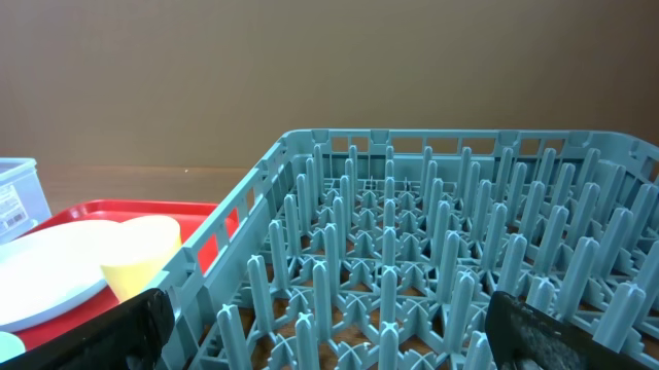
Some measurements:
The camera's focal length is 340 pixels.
In camera coordinates, the spot at (196, 128) has a depth of 658 mm.
From the camera's viewpoint, the closer of the spot at (580, 288) and the spot at (583, 136) is the spot at (580, 288).
Measured from the camera, the spot at (376, 103) is 582 mm away.
From where the picture was taken, the spot at (547, 150) is about 466 mm away.
The estimated depth of the spot at (566, 31) from the camera is 493 mm.
The depth of the spot at (217, 112) is 636 mm.
